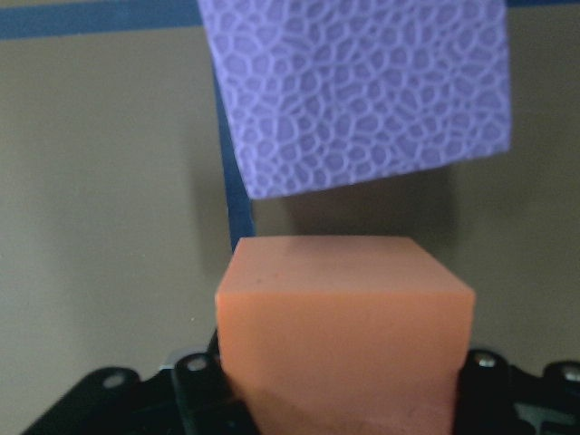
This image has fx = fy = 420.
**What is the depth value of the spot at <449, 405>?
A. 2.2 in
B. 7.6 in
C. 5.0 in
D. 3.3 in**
D.

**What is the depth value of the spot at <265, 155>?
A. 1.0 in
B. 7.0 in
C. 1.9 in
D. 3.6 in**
D.

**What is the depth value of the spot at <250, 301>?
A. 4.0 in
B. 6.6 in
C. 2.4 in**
A.

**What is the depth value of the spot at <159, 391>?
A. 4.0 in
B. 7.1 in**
A.

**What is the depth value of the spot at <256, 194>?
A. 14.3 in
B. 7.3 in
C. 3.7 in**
C.

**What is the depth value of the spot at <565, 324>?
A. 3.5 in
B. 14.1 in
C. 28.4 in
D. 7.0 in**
D.

